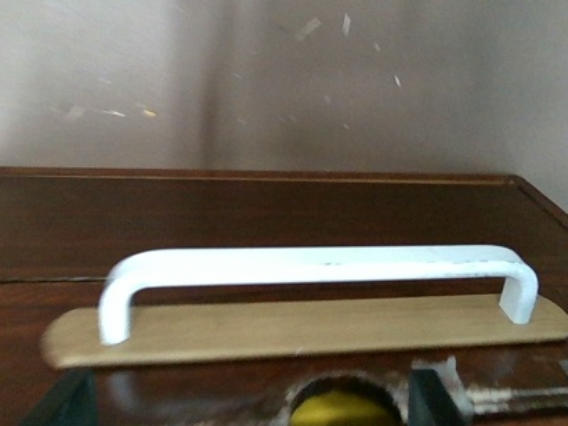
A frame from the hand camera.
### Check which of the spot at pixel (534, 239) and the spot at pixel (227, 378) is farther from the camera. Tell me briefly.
The more distant is the spot at pixel (534, 239).

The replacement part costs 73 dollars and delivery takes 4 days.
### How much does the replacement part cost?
73 dollars

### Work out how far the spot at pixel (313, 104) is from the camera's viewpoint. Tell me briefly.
13 inches, roughly.

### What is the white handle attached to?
A light wooden strip

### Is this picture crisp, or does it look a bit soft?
A bit soft and blurry

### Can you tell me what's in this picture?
A white handle on a light wooden strip sits against dark brown wood, with a scuffed grey surface behind and a round opening showing something yellow at the bottom.

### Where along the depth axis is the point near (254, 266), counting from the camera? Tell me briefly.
Roughly 7 inches.

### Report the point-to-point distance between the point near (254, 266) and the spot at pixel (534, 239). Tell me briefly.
The distance is about 7 inches.

